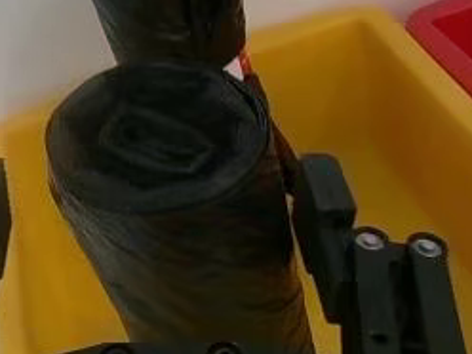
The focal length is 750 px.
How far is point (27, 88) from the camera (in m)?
0.349
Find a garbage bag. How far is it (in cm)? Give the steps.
Position in the image: (164, 172)
Edges: (74, 234), (284, 196)
Span in the image = √((284 − 74)² + (234 − 196)²) = 213 px
Physical span ≈ 4.5 cm
Distance = focal length × physical span / span in the image = 750 × 4.5 / 213 = 15.8 cm
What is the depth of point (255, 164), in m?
0.152
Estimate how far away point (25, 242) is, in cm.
29.8
